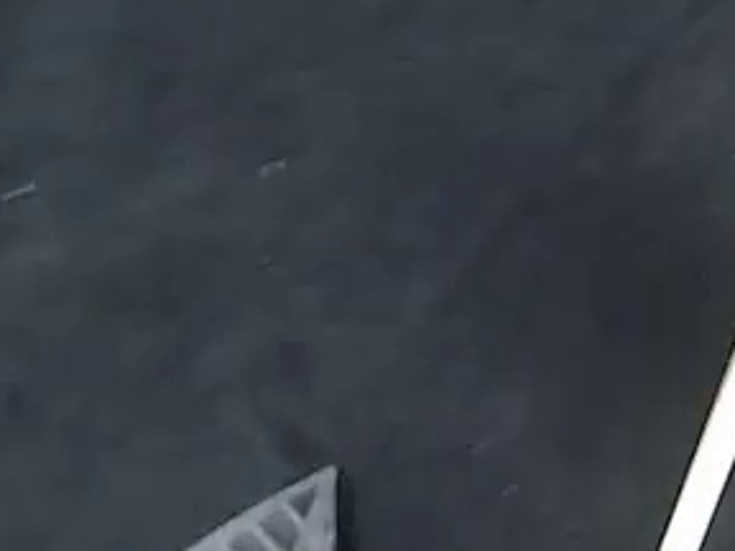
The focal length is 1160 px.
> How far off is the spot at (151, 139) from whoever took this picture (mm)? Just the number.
182
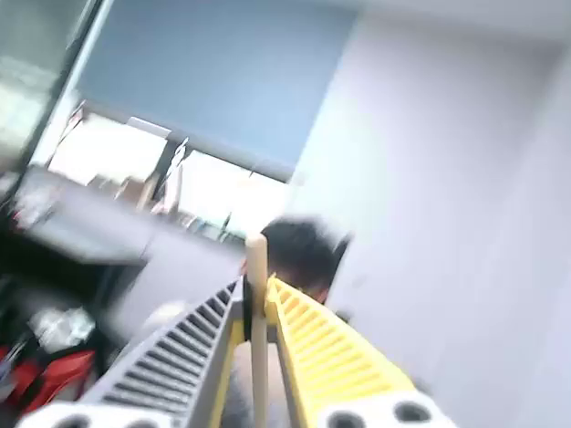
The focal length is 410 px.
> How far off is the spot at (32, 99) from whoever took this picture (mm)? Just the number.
2196
